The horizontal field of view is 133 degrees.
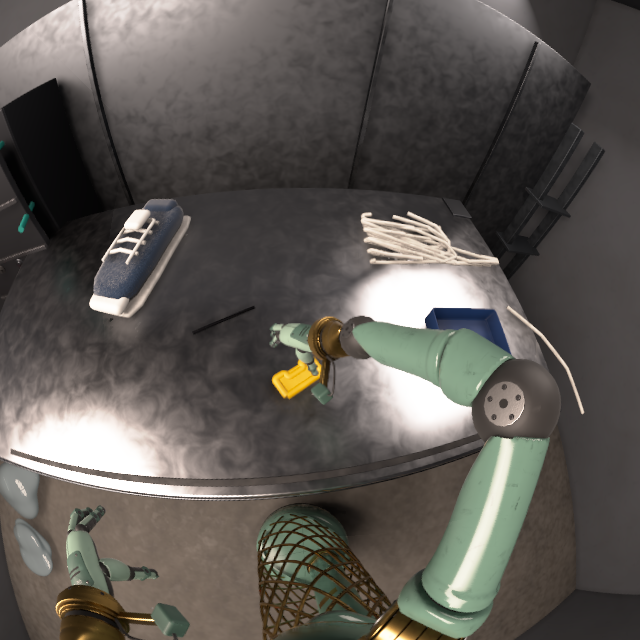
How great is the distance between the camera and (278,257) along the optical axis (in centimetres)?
73.9

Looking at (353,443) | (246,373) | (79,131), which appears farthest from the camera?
(79,131)

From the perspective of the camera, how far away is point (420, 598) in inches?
4.76

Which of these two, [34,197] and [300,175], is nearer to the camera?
[34,197]

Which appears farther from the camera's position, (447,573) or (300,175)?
(300,175)

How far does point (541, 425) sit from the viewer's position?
0.129 metres

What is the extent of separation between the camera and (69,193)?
2.491 ft

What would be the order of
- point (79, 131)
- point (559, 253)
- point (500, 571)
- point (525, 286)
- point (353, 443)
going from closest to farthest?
point (500, 571) → point (353, 443) → point (79, 131) → point (559, 253) → point (525, 286)

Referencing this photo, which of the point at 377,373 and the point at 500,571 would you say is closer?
the point at 500,571

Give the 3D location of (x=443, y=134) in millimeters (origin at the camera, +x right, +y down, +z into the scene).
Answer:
(608, -914, 1048)

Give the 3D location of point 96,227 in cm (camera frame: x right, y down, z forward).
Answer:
(-83.7, -34.6, 75.3)

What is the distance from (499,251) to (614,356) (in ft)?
3.527

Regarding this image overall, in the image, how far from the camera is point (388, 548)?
3.316 feet

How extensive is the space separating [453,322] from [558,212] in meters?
1.384

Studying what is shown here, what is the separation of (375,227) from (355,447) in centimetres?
64.0

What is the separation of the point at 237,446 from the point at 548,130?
2.055 m

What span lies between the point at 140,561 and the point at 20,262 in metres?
1.545

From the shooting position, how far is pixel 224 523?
3.314 feet

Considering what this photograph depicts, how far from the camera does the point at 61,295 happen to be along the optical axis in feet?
1.952

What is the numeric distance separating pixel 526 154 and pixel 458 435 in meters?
1.646

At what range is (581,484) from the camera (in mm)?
1053

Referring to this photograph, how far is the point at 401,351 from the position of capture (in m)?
0.256

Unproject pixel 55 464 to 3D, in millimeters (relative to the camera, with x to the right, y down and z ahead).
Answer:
(-621, 339, 366)
